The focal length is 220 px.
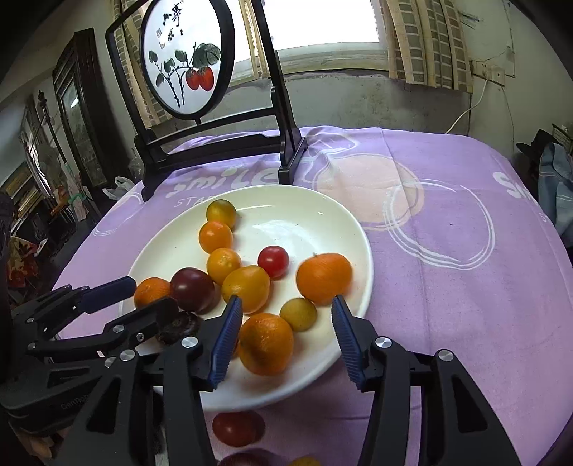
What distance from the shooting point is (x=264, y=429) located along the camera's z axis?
0.380ft

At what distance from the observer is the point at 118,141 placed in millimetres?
1065

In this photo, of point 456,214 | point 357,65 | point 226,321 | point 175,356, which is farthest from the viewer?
point 357,65

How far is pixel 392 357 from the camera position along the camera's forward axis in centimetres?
6.6

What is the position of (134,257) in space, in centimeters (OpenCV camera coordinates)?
(-23.4, 2.0, 27.9)

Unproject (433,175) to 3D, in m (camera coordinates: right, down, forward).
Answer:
(0.210, -0.099, 0.257)

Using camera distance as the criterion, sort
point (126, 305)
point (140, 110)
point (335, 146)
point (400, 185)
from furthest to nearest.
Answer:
point (140, 110) > point (335, 146) > point (400, 185) > point (126, 305)

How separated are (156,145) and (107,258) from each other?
27.0 cm

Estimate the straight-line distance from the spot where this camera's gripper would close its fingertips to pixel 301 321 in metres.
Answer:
0.029

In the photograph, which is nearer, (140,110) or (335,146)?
(335,146)

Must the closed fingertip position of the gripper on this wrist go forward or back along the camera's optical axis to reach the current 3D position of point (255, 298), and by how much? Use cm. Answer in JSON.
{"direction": "forward", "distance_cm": 3.8}

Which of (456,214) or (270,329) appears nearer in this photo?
(270,329)

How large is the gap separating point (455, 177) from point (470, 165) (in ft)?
0.222

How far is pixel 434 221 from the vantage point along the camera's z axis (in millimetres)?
207

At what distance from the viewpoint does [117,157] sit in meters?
1.100

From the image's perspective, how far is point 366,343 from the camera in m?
0.079

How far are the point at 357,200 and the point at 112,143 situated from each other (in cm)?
161.2

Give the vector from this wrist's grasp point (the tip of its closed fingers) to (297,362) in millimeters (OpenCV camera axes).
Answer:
(6, 45, 8)

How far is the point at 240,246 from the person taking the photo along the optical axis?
0.802ft

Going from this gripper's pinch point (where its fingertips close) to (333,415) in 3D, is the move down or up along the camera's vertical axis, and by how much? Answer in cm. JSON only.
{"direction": "down", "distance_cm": 8.3}

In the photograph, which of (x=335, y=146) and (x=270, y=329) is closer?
(x=270, y=329)

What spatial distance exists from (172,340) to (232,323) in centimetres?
8.9

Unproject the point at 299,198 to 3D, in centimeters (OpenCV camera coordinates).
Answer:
(1.3, -5.3, 25.3)

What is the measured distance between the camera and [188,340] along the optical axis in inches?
3.00

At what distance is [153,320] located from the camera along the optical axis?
0.343 ft

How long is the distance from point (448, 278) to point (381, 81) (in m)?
0.871
